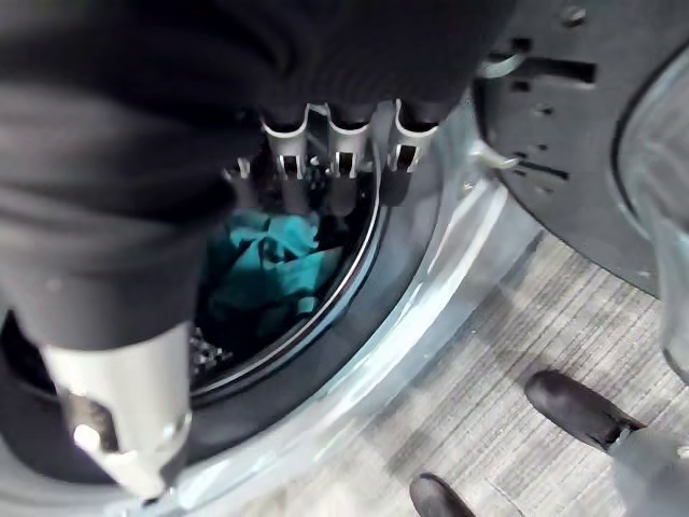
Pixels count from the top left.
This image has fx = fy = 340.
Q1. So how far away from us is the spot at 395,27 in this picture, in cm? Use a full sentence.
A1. From the viewpoint of this photo, the spot at 395,27 is 6.2 cm away.

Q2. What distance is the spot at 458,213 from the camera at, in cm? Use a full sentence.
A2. Relative to the camera, the spot at 458,213 sits at a depth of 26.4 cm.

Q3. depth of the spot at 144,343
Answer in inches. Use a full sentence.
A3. The depth of the spot at 144,343 is 2.6 in.

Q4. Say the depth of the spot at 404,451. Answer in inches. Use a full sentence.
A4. The depth of the spot at 404,451 is 24.8 in.

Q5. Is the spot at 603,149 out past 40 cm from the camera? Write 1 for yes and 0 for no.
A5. 0

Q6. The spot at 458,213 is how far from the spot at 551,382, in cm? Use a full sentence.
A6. Measured in 3D, the distance from the spot at 551,382 to the spot at 458,213 is 41.2 cm.

